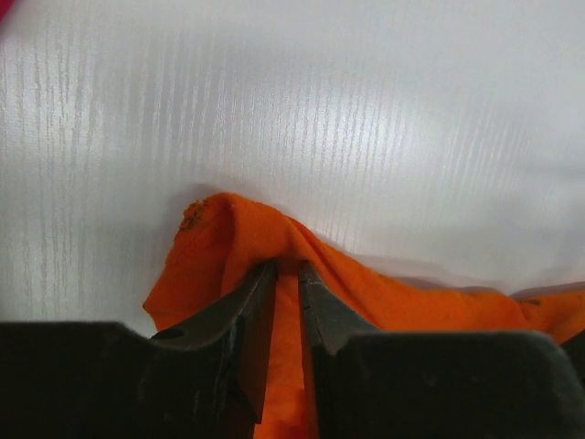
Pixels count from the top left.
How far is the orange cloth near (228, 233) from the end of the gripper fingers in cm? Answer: 2.9 cm
